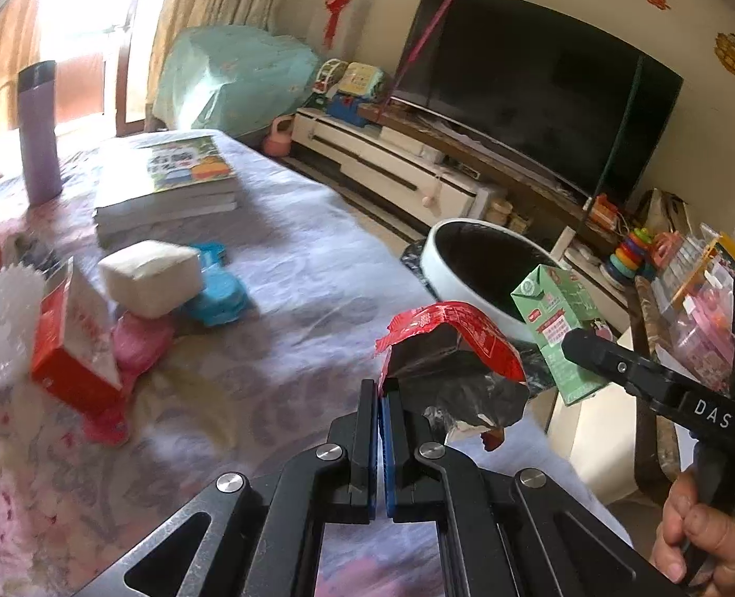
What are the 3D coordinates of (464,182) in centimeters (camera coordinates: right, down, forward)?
(37.0, -45.0, 115.5)

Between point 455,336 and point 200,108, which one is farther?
point 200,108

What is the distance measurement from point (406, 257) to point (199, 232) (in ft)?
0.686

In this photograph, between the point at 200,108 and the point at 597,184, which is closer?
the point at 597,184

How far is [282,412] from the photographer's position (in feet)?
0.536

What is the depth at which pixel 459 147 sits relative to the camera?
1113mm

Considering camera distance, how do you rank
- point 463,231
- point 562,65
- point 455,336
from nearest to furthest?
1. point 455,336
2. point 463,231
3. point 562,65

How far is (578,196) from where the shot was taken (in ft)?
3.295

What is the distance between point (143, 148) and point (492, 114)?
1.262 m

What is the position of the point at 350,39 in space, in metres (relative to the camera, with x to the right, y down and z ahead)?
(-0.117, -1.530, 1.454)

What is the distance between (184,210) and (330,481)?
0.985ft

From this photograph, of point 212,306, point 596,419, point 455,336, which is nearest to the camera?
point 455,336

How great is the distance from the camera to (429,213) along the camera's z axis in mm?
1272

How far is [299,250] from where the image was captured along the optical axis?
27.4 cm

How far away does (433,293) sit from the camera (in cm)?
27.7

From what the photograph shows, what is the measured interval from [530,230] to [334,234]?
1.210 m

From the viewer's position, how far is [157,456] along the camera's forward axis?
124 mm

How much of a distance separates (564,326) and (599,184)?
3.448 feet

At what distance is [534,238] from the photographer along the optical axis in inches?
49.29

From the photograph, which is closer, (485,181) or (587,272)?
(587,272)

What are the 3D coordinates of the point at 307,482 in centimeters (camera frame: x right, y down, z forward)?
(-1.5, 4.3, 6.7)

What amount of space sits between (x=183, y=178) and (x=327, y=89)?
1.558m

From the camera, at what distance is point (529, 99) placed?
971 millimetres
